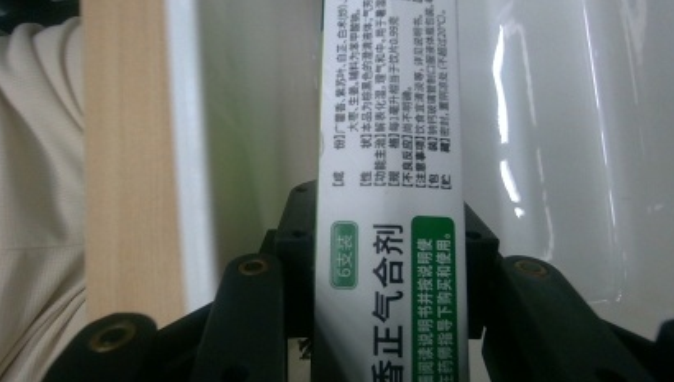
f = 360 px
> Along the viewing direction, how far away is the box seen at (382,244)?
~2.8 in
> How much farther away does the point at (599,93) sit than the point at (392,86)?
~4.6 in
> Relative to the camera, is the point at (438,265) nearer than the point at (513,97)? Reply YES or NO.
YES
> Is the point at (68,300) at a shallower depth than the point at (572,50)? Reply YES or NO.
NO
